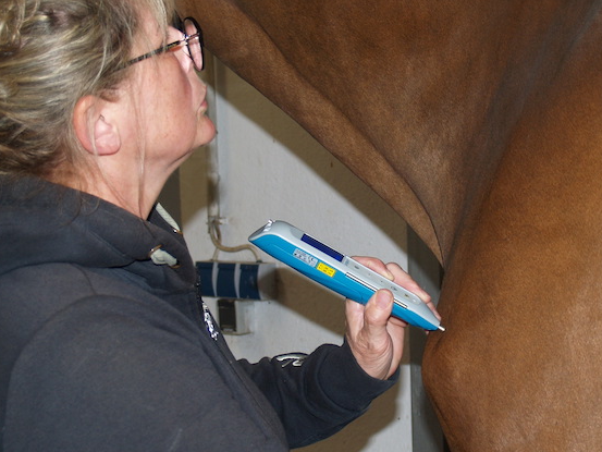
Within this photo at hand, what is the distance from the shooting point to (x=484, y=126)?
109cm

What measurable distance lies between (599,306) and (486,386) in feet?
0.49

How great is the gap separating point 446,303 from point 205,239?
1.74 m

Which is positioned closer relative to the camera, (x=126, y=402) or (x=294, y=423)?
(x=126, y=402)

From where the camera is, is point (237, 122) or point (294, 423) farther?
point (237, 122)

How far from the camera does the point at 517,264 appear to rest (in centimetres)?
90

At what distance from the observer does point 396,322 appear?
1.11m

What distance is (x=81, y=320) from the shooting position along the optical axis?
0.71 m

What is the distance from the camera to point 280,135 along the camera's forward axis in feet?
7.65

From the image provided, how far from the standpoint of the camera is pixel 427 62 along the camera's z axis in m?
1.15

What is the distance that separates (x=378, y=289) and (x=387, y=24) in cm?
37

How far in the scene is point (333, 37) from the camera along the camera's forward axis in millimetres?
1215

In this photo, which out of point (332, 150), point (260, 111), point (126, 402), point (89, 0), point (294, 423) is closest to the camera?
point (126, 402)

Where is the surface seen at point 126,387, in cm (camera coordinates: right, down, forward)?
(-13, 12, 68)

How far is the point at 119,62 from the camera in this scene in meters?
0.84

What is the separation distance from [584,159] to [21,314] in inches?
21.4

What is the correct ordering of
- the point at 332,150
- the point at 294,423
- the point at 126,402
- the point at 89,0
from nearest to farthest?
1. the point at 126,402
2. the point at 89,0
3. the point at 294,423
4. the point at 332,150

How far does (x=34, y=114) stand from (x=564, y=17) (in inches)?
22.7

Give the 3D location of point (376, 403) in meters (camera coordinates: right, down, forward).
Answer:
(0.18, 0.42, 2.09)

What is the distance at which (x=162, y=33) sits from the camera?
886 mm

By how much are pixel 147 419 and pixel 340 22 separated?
27.0 inches

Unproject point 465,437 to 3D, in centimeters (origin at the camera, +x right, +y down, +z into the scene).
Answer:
(18, 23, 95)

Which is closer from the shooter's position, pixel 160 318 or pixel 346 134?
pixel 160 318
